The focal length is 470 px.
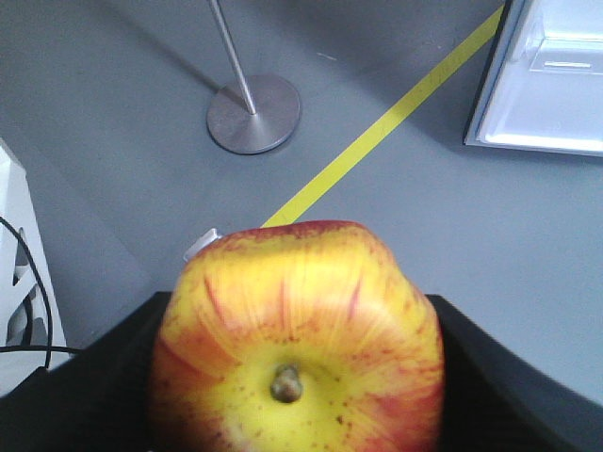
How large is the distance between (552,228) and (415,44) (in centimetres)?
69.1

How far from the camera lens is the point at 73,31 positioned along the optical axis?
1.691 m

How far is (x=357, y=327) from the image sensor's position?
3.61 inches

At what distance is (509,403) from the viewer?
73 millimetres

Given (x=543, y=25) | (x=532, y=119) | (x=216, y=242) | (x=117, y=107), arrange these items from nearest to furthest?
(x=216, y=242)
(x=543, y=25)
(x=532, y=119)
(x=117, y=107)

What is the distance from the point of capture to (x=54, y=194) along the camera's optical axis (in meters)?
1.373

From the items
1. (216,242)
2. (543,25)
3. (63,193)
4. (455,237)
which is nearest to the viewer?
(216,242)

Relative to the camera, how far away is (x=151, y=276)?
1215mm

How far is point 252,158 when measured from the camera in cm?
133.9

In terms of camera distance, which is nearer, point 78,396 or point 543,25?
point 78,396

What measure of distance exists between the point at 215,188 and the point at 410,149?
1.822 feet

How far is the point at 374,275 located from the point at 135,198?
133.2 centimetres

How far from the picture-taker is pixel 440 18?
1.487 metres

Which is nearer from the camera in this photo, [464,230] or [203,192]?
[464,230]

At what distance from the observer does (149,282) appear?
1208 millimetres

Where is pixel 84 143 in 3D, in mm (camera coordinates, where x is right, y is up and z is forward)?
(-683, 204, 1446)

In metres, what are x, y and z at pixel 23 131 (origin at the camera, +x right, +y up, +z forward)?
(-0.908, 0.252, 1.504)

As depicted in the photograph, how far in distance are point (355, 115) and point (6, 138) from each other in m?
1.120

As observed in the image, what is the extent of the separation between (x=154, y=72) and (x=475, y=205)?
108.7 cm

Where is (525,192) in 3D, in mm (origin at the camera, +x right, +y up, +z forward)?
(560, 43, 1189)

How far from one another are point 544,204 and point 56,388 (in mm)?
1267

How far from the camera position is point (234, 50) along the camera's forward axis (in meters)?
1.182

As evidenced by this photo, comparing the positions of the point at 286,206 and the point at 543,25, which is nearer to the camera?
the point at 543,25
